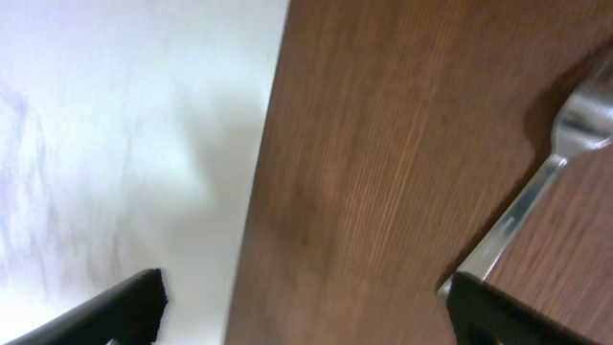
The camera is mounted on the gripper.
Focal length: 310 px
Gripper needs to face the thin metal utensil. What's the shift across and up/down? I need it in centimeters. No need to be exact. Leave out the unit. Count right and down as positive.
[15, -2]
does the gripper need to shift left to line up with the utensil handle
No
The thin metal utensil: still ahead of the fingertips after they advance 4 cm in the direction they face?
Yes
